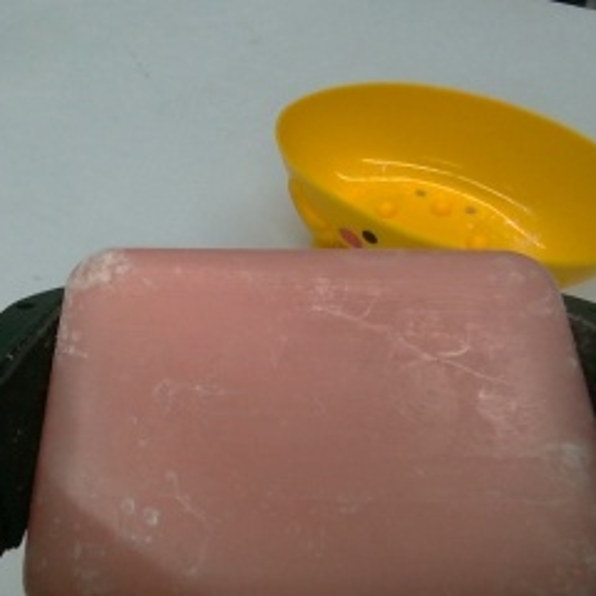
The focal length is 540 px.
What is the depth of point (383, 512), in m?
0.062
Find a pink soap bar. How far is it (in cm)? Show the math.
Location: (321, 430)
Endpoints: (45, 423), (594, 423)
Span in pixels = 594 − 45 = 549 px
Actual span ≈ 7.0 cm
Distance from the camera = focal length × actual span ÷ span in pixels = 540 × 7.0 ÷ 549 = 6.9 cm
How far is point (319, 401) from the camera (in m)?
0.068
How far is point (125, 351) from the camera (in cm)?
7.1
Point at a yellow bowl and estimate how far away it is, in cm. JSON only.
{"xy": [430, 167], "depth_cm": 21.4}
